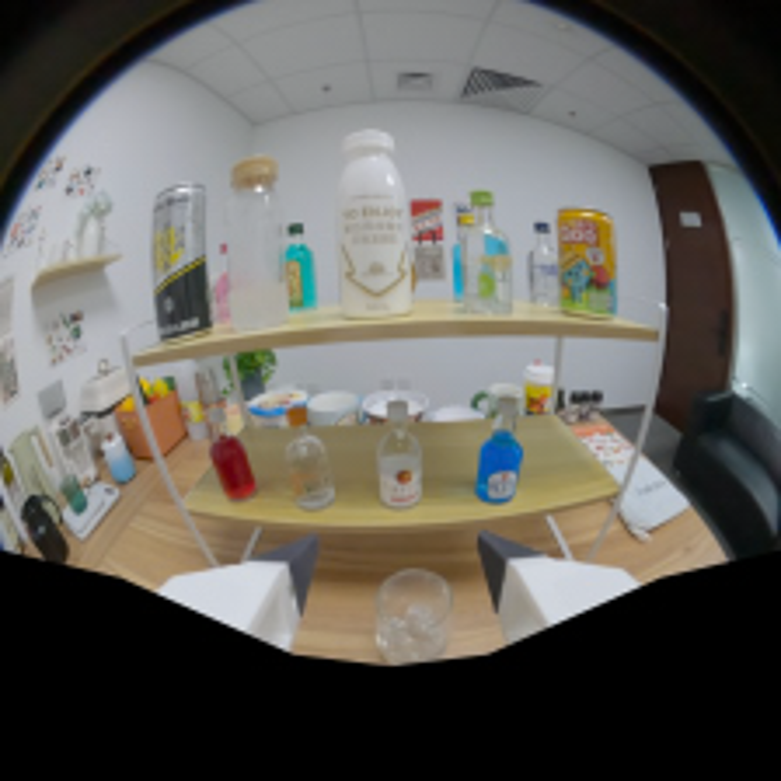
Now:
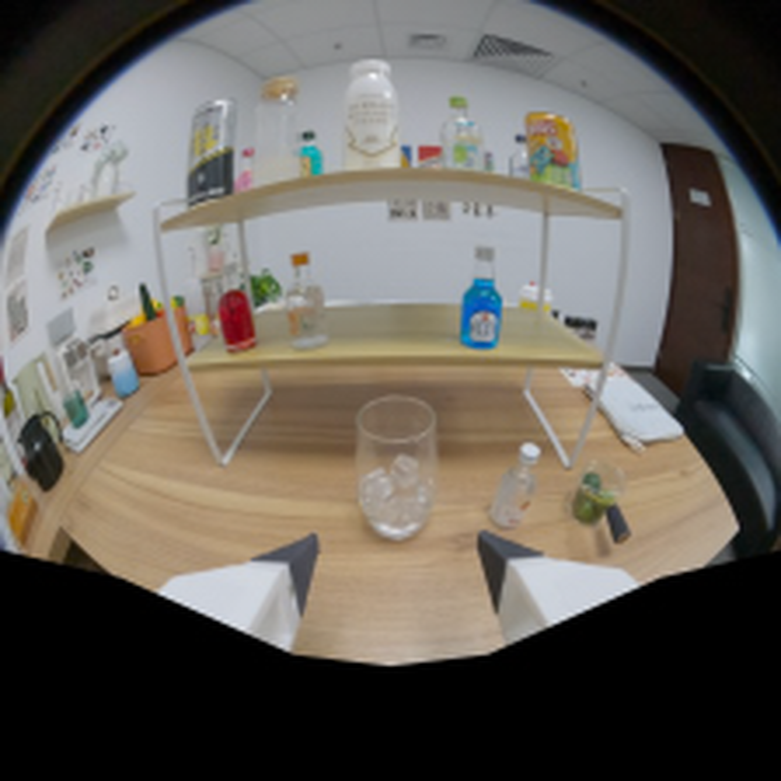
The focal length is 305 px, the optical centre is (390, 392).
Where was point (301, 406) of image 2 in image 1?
hidden
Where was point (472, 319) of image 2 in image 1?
[490, 478]
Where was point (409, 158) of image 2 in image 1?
hidden
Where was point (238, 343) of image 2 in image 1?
[237, 490]
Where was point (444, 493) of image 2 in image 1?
[457, 620]
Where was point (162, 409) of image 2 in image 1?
[161, 508]
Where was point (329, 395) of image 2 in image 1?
hidden
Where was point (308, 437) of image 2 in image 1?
[316, 561]
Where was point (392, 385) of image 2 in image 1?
hidden
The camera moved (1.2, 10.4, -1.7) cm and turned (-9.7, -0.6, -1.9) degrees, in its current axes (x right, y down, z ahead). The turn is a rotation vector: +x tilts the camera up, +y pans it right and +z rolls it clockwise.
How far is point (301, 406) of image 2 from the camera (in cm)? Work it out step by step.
Same point in image 1: hidden, so can't triangulate
Depth ≈ 50.6 cm
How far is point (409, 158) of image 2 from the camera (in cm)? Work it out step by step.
Same point in image 1: hidden, so can't triangulate
Depth ≈ 154.4 cm
